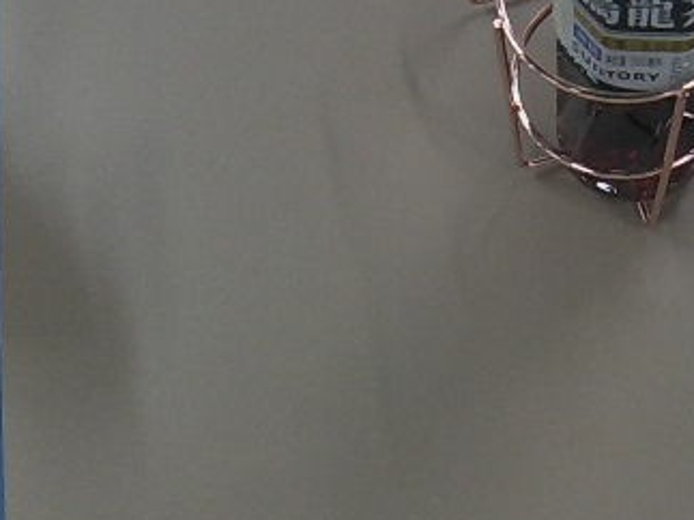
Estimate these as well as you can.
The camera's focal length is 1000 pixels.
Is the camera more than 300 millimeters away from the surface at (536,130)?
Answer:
yes
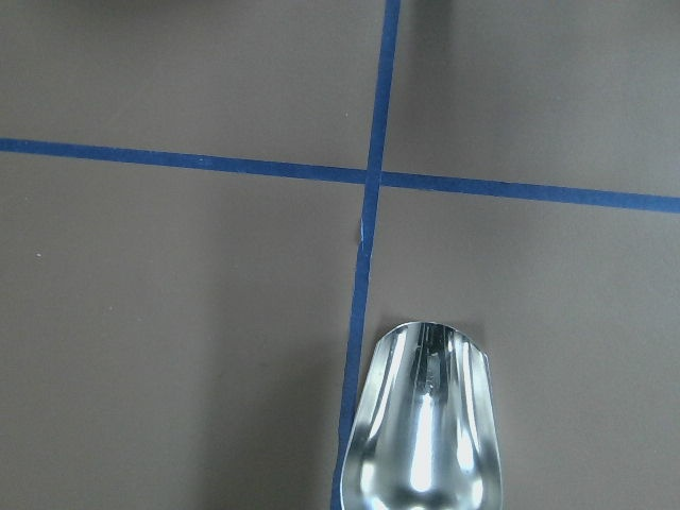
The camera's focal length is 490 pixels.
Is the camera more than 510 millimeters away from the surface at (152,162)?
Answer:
no
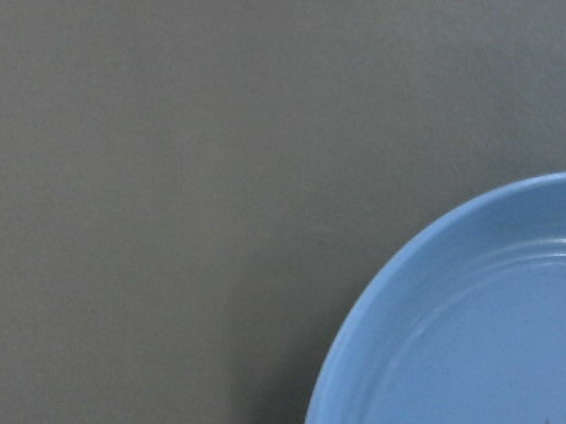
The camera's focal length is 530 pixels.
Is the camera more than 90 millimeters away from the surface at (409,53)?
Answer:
yes
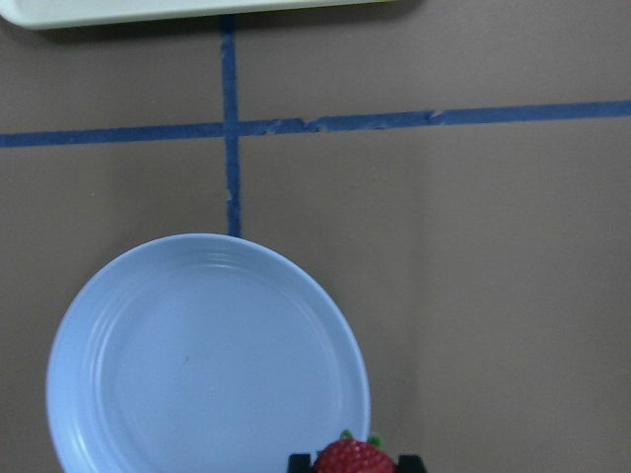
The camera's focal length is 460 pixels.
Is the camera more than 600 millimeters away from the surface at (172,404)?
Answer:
no
